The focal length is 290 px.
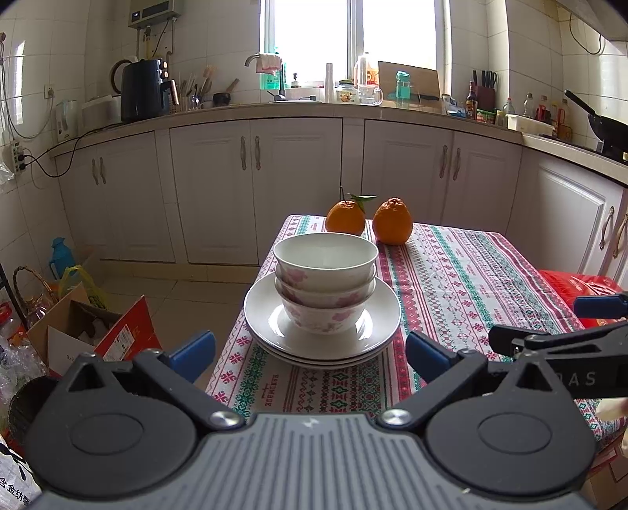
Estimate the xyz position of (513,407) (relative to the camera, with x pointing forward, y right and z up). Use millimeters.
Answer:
(50, 47, -33)

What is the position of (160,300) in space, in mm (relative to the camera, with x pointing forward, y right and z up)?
(1317, -750, -183)

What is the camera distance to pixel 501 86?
112.7 centimetres

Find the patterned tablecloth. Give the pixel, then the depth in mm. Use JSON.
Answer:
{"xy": [463, 283], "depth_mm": 456}

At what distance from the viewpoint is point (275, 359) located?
1.029 feet

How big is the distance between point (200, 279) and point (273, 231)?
483 millimetres

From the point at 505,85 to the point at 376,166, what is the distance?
950 mm

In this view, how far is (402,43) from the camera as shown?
4.267ft

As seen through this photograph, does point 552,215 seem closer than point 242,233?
Yes

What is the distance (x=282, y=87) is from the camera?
129.7 centimetres

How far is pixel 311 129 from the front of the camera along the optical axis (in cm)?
107.0

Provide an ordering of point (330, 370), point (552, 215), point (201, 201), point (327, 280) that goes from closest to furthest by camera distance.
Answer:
point (327, 280), point (330, 370), point (552, 215), point (201, 201)

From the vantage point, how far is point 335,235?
34.5cm

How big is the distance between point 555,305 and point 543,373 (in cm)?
49.7

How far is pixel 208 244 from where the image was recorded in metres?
1.34

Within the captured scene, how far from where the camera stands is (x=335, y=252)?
1.119 feet

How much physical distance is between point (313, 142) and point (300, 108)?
15.0cm

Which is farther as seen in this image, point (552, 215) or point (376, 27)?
point (376, 27)
